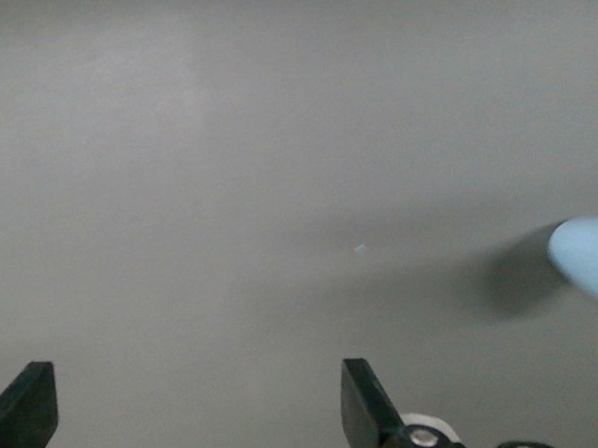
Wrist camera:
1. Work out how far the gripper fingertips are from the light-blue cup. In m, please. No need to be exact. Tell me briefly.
It measures 0.41 m.
